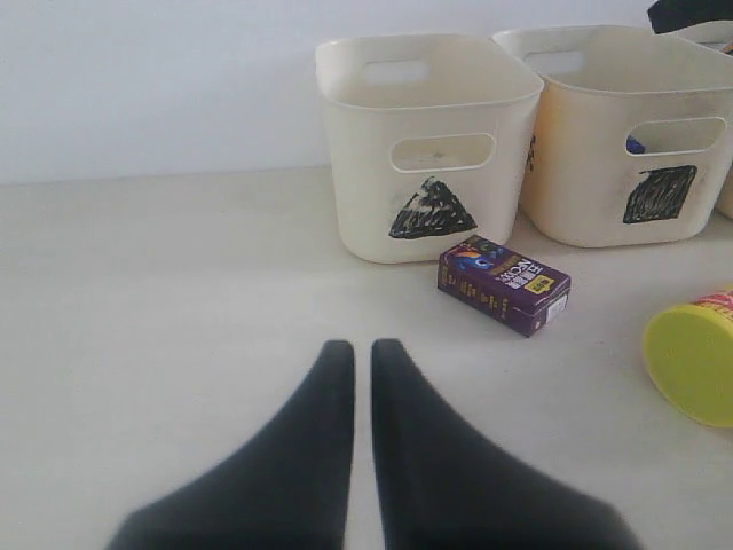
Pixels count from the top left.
Input: from the fingertips, is the purple carton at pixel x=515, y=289 under 0.1 meters away
Output: no
